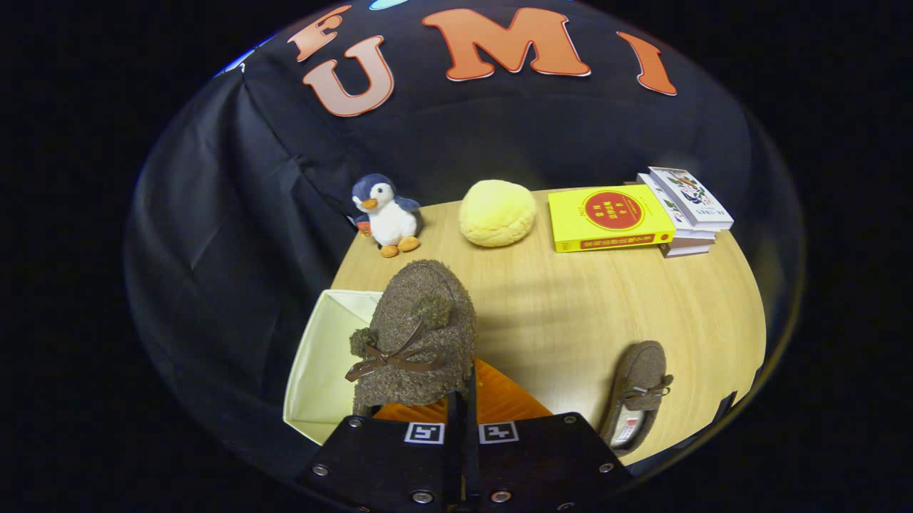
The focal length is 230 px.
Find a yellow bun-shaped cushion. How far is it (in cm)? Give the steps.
Pixel: (499, 204)
Edge pixels: (459, 213), (535, 213)
Span in pixels = 535 − 459 = 76 px
Physical span ≈ 15.3 cm
Distance from the camera = focal length × physical span / span in pixels = 230 × 15.3 / 76 = 46.3 cm
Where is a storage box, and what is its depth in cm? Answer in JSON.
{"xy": [318, 389], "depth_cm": 25.7}
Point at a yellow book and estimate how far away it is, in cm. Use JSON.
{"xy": [603, 216], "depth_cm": 41.0}
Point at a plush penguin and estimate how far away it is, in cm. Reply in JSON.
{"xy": [394, 218], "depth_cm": 51.7}
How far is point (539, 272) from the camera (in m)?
0.43
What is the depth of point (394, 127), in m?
0.54
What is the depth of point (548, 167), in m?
0.56
